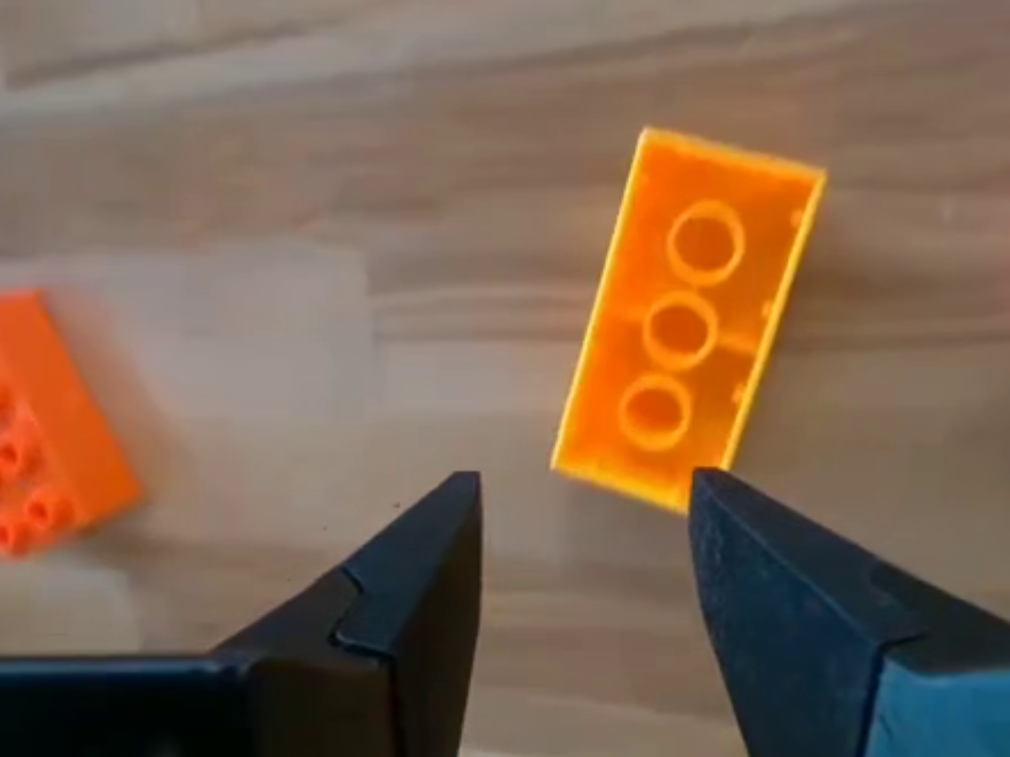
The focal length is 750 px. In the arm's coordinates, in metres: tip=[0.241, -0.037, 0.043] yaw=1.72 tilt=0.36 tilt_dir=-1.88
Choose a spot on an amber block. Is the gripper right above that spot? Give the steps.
Amber block: pixel (686, 321)
Where the gripper would land: (635, 438)
Error right in the picture ≈ 0.007 m
Error up in the picture ≈ 0.022 m
Picture right, in the arm's axes = (cos(yaw), sin(yaw)) = (cos(1.72), sin(1.72)) = (-0.149, 0.989)
Picture up, in the arm's axes = (-sin(yaw), cos(yaw)) = (-0.989, -0.149)
Move = error right * picture right + error up * picture up = 0.007 * (-0.149, 0.989) + 0.022 * (-0.989, -0.149) = (-0.023, 0.004) m
New position = tip + move = (0.241, -0.037) + (-0.023, 0.004) = (0.218, -0.033) m
Distance to move = sqrt((-0.023)^2 + 0.004^2) = 0.023 m
Lined up (within 0.02 m)? 0.023 >= 0.02, so no
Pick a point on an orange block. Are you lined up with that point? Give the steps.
Orange block: pixel (14, 417)
Where the gripper would land: (635, 438)
Error right in the picture ≈ -0.157 m
Error up in the picture ≈ -0.008 m (measured in the arm's xy plane; from this camera angle, the point appears above the landing spot)
Picture right, in the arm's axes = (cos(yaw), sin(yaw)) = (cos(1.72), sin(1.72)) = (-0.149, 0.989)
Picture up, in the arm's axes = (-sin(yaw), cos(yaw)) = (-0.989, -0.149)
Move = error right * picture right + error up * picture up = -0.157 * (-0.149, 0.989) + (-0.008) * (-0.989, -0.149) = (0.031, -0.154) m
New position = tip + move = (0.241, -0.037) + (0.031, -0.154) = (0.272, -0.191) m
Distance to move = sqrt(0.031^2 + (-0.154)^2) = 0.157 m
Lined up (within 0.02 m)? 0.157 >= 0.02, so no
